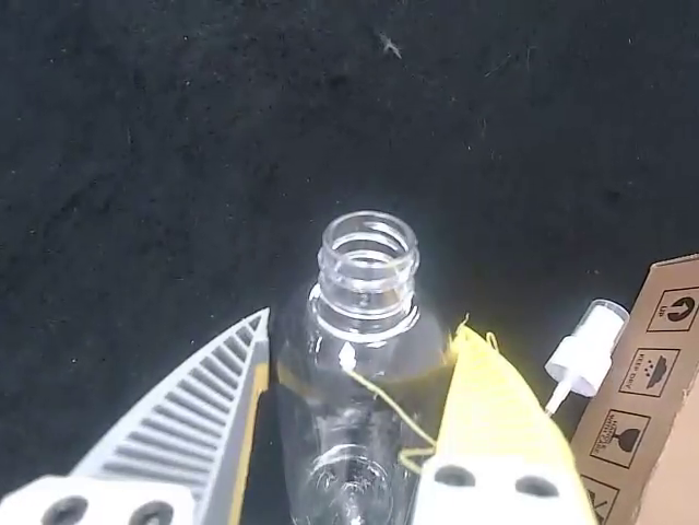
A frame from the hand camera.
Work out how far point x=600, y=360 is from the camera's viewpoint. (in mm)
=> It's about 223 mm away.
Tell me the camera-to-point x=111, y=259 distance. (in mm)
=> The depth is 206 mm.
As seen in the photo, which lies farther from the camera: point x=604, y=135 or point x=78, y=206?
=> I think point x=604, y=135.
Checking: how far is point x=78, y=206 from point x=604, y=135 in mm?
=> roughly 251 mm
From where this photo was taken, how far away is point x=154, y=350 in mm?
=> 203 mm.
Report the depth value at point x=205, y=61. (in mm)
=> Maybe 226 mm.
